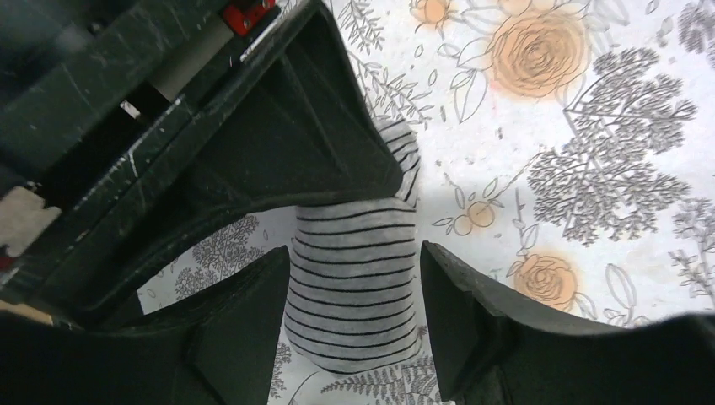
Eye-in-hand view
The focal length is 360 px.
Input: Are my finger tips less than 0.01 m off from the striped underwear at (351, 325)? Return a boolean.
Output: false
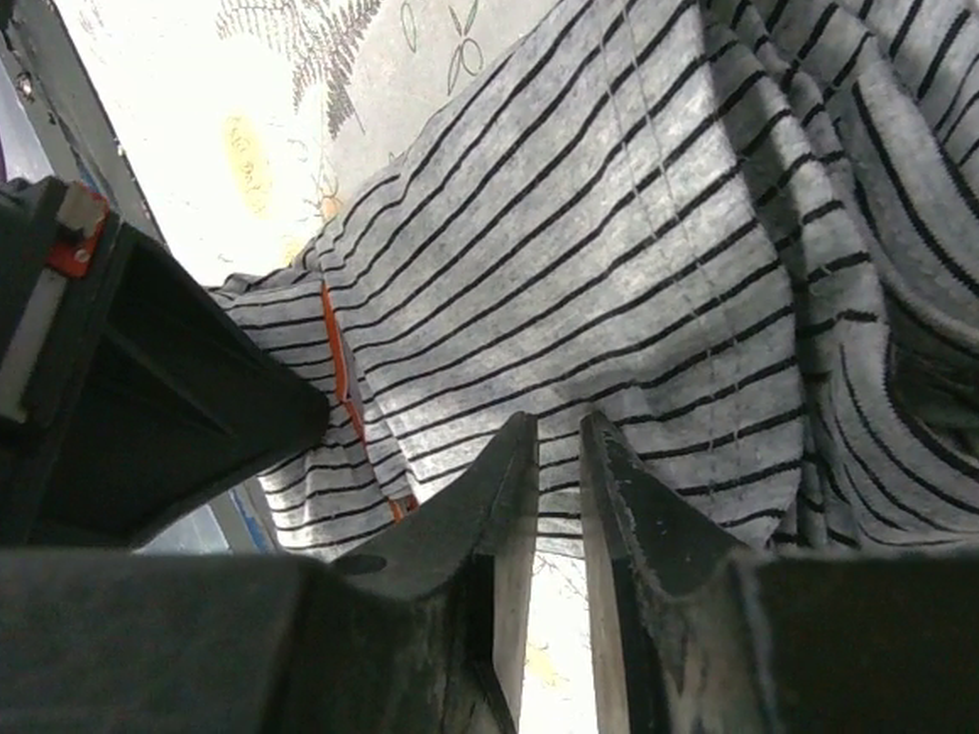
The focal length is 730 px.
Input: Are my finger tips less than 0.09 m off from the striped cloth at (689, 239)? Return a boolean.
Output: true
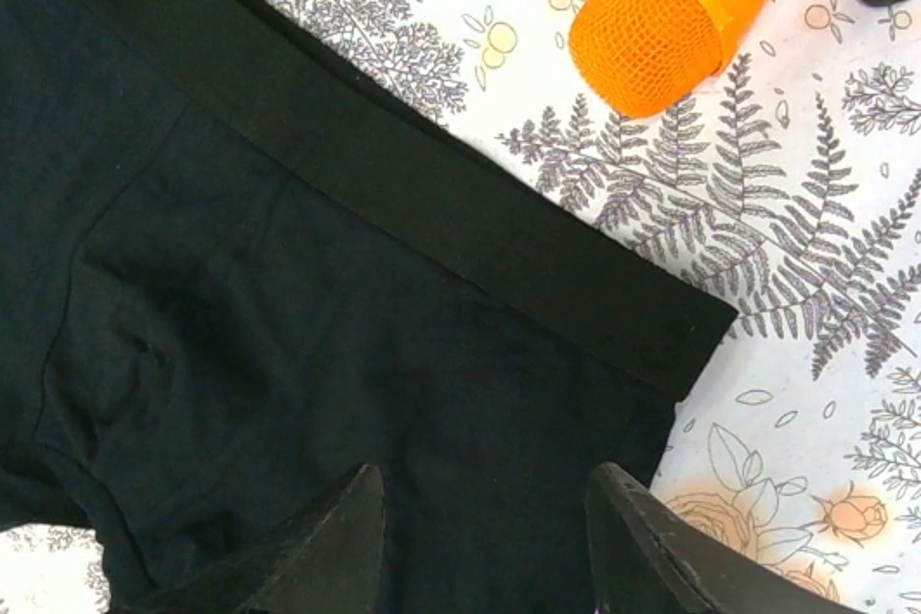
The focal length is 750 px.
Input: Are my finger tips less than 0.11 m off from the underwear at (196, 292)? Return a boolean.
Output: false
